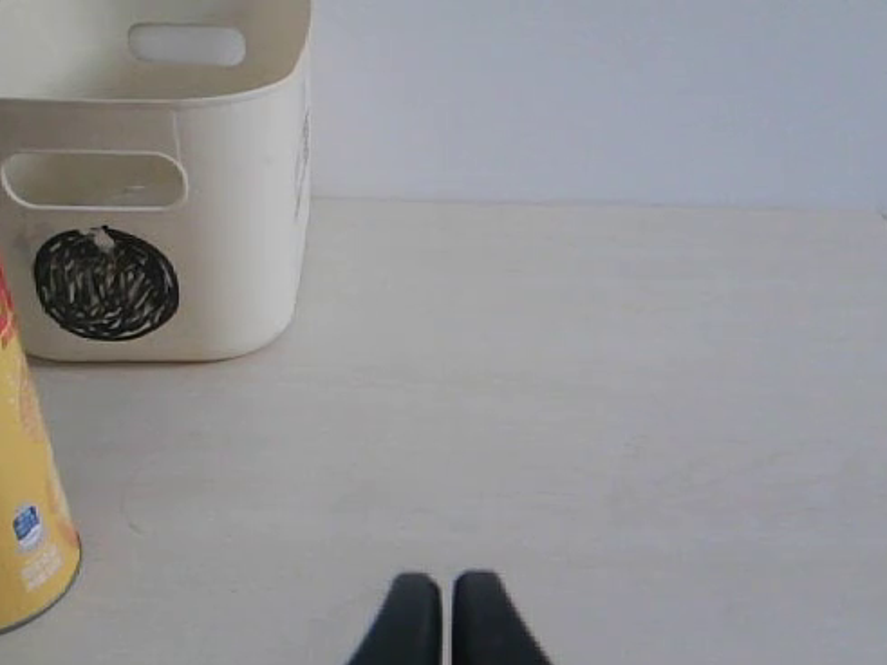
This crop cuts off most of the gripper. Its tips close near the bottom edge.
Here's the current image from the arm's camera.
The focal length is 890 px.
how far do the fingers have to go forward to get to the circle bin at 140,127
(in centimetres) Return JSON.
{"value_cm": 30.5}
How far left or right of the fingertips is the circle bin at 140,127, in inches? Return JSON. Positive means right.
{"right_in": -5.3}
